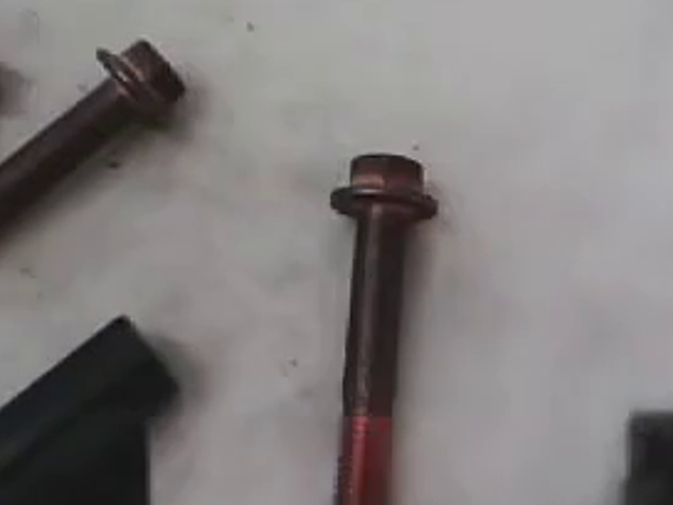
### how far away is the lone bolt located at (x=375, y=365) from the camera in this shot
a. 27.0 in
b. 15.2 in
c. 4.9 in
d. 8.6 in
d

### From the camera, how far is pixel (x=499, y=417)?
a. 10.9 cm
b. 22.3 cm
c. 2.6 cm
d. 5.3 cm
b

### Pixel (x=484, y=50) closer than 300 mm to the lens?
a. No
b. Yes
b

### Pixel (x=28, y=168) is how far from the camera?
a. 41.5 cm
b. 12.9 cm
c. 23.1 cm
c

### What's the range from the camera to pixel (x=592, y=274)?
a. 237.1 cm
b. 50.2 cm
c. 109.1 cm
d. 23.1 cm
d

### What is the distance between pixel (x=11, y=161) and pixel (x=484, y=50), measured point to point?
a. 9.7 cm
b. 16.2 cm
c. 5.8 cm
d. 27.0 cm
a

